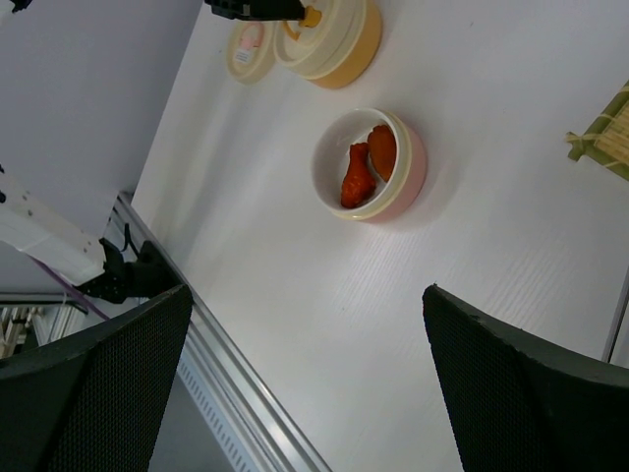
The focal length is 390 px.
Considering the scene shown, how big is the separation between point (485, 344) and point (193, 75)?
76.8cm

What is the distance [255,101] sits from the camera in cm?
59.0

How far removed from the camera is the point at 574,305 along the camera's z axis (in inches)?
11.56

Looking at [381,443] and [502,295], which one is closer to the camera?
[502,295]

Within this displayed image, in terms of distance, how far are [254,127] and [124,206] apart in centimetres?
44.2

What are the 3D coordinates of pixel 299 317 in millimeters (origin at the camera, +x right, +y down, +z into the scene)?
(-19, 97, 481)

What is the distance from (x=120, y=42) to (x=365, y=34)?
562 millimetres

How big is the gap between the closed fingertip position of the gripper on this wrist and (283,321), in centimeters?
36.2

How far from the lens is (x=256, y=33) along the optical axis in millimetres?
578

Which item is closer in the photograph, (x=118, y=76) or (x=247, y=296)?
(x=247, y=296)

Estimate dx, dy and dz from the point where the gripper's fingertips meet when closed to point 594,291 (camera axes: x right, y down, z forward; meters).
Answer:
(0.214, 0.019, 0.137)

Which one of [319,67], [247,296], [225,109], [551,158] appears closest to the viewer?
[551,158]

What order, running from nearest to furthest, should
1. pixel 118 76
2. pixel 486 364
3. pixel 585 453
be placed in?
pixel 585 453 < pixel 486 364 < pixel 118 76

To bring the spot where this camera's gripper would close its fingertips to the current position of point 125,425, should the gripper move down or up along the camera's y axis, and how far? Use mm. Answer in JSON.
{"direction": "down", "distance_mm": 27}

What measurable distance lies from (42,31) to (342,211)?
0.664 metres

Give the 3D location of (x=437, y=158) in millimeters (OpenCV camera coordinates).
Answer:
(123, -80, 383)

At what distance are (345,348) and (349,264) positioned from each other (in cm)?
9.4

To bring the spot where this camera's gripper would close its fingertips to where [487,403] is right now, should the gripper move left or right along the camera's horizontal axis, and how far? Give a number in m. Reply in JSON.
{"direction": "right", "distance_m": 0.047}

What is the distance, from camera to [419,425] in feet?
1.197

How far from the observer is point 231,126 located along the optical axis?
2.051 feet

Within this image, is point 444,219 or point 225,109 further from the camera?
point 225,109

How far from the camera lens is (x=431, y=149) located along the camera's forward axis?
0.388 metres

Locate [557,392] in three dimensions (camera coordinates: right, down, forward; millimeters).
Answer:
(44, 28, 69)

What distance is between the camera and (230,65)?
2.031 feet

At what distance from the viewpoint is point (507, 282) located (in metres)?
0.327

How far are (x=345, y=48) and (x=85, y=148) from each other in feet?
2.114

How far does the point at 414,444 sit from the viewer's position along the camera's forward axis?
14.39 inches
